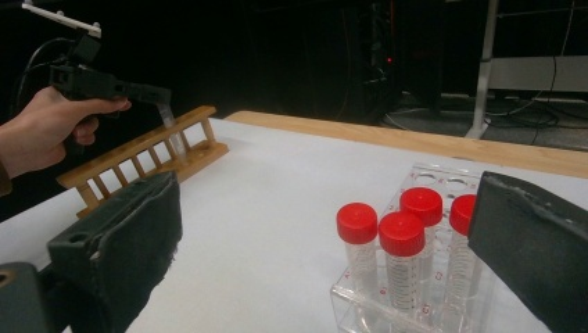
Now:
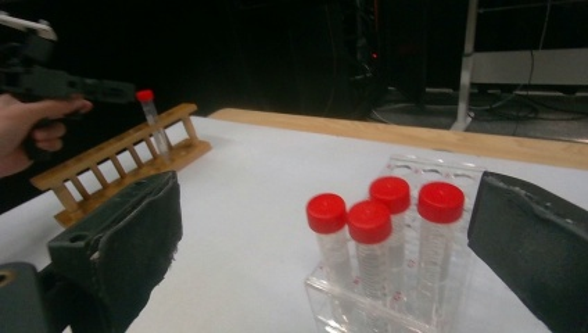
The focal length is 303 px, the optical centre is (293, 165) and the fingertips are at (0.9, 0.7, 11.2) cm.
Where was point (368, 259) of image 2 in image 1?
[398, 270]
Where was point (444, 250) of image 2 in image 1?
[474, 264]
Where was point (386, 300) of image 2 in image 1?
[414, 312]
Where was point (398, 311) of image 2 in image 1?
[426, 324]
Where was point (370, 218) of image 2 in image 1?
[403, 230]
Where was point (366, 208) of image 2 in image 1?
[399, 220]
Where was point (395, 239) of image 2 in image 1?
[425, 251]
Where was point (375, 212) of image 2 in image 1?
[407, 224]
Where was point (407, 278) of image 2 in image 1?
[434, 290]
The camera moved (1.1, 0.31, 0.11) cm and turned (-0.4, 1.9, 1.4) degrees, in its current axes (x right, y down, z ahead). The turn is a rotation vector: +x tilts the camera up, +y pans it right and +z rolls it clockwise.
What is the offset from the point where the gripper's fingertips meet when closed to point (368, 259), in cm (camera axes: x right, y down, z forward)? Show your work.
Same point in image 1: (398, 270)
Lens distortion: small
Without the rotation = (398, 270) rotated by (0.4, -1.9, -1.4) degrees = (389, 264)
Parallax in x = 389 - 368 = 21 px
Pixels from centre = 389 - 293 = 96 px
Depth = (focal length * move right - pixels from centre * move ahead) / parallax = (303 * 1.1 - 96 * 0.11) / 21 = (333.3 - 10.56) / 21 = 322.74 / 21 = 15.4 cm
Right of the camera = (x - centre x) * depth / focal length = (368 - 293) * 15.4 / 303 = 3.8 cm
Down from the camera = (y - centre y) * depth / focal length = (259 - 165) * 15.4 / 303 = 4.8 cm
Offset = (right, down, depth) - fingertips = (3.8, 4.8, 15.4) - (0.9, 0.7, 11.2) = (2.9, 4.1, 4.2) cm
Would closing now pinch that exact spot? no
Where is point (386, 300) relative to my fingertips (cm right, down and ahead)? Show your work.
Same point in image 1: (414, 312)
Lens distortion: small
Without the rotation = (414, 312) rotated by (0.4, -1.9, -1.4) degrees = (406, 305)
Parallax in x = 406 - 386 = 20 px
Pixels from centre = 406 - 293 = 113 px
Depth = (focal length * move right - pixels from centre * move ahead) / parallax = (303 * 1.1 - 113 * 0.11) / 20 = (333.3 - 12.43) / 20 = 320.87 / 20 = 16.0 cm
Right of the camera = (x - centre x) * depth / focal length = (386 - 293) * 16.0 / 303 = 4.9 cm
Down from the camera = (y - centre y) * depth / focal length = (300 - 165) * 16.0 / 303 = 7.1 cm
Offset = (right, down, depth) - fingertips = (4.9, 7.1, 16.0) - (0.9, 0.7, 11.2) = (4.0, 6.4, 4.8) cm
Would closing now pinch that exact spot? no
